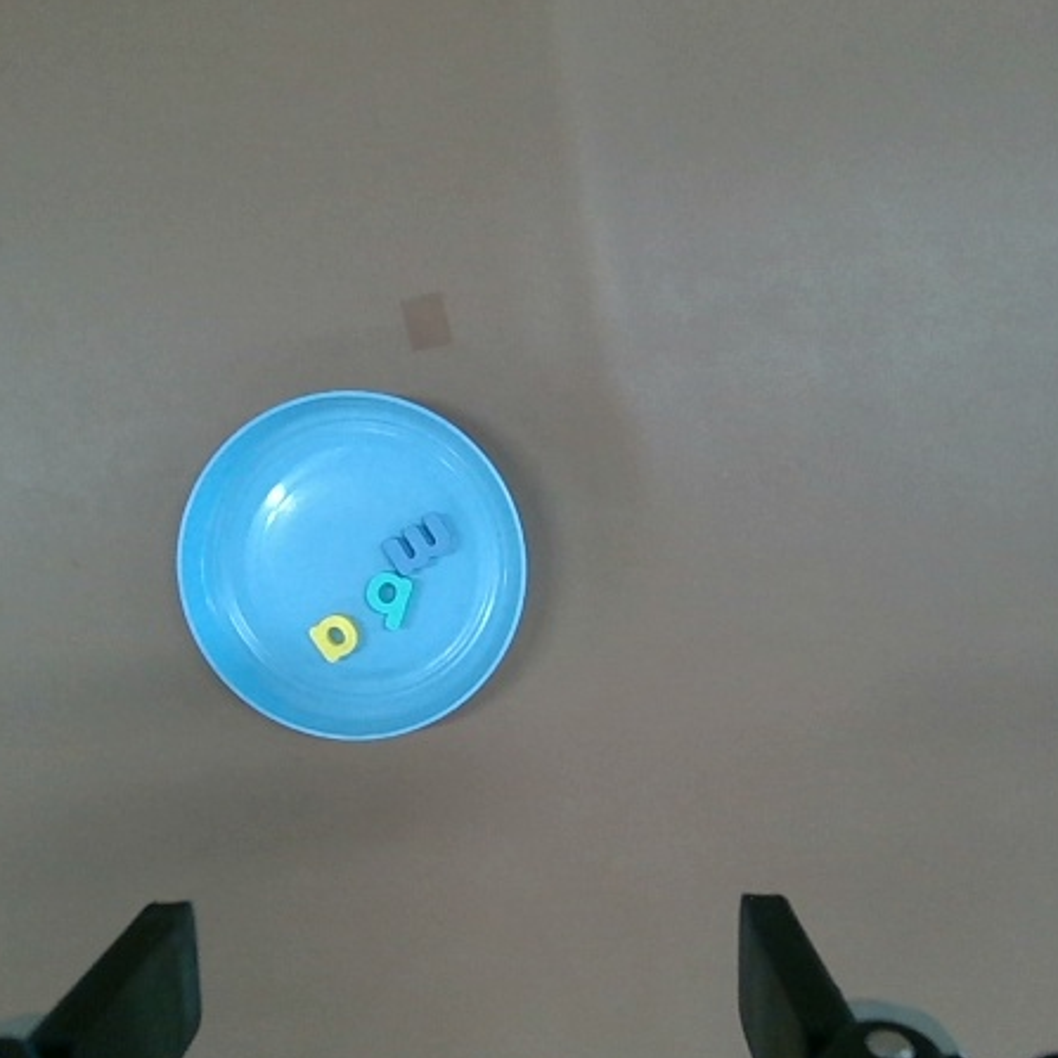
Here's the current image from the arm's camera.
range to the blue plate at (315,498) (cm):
53.2
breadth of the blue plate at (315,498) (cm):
19.6
